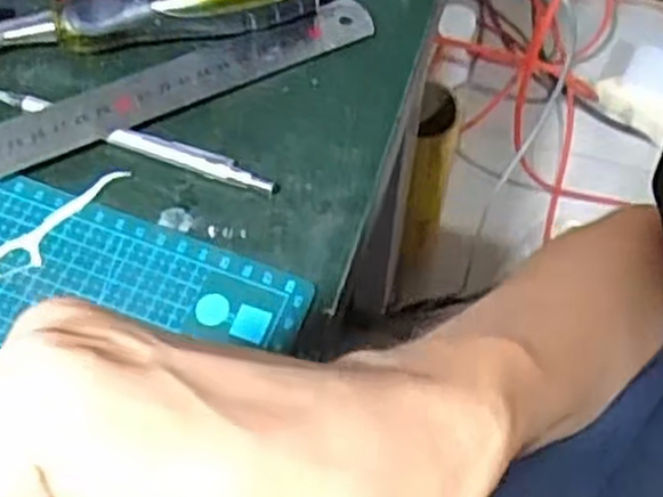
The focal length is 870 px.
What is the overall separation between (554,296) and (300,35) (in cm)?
20.5

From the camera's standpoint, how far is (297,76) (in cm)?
41.6

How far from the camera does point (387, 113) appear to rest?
0.417m

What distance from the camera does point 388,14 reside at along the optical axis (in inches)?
17.20

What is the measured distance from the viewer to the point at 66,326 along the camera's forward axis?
173 mm

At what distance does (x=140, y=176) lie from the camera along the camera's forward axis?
396mm

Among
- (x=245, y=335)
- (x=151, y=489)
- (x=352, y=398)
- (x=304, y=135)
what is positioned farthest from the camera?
(x=304, y=135)

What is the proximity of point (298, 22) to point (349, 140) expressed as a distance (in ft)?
0.230

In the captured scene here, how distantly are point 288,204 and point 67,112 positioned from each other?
0.365 ft

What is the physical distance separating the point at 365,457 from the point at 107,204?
23.8 centimetres

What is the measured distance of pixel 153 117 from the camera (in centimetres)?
40.2

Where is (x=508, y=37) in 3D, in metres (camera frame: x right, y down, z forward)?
(0.281, -0.335, 1.344)

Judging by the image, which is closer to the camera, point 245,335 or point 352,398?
point 352,398

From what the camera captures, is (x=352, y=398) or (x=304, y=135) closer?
(x=352, y=398)

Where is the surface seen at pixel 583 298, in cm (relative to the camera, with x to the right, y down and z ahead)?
(8.3, 1.6, 28.7)

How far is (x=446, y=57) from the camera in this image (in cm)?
109.8

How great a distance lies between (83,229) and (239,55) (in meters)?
0.113

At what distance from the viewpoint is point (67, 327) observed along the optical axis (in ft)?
0.565

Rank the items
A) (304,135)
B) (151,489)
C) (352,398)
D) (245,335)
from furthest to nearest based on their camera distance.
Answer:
(304,135), (245,335), (352,398), (151,489)

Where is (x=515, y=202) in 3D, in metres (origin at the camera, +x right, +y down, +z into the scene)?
(0.268, -0.069, 1.262)

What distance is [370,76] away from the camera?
1.392 ft

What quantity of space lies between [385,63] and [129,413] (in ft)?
0.977
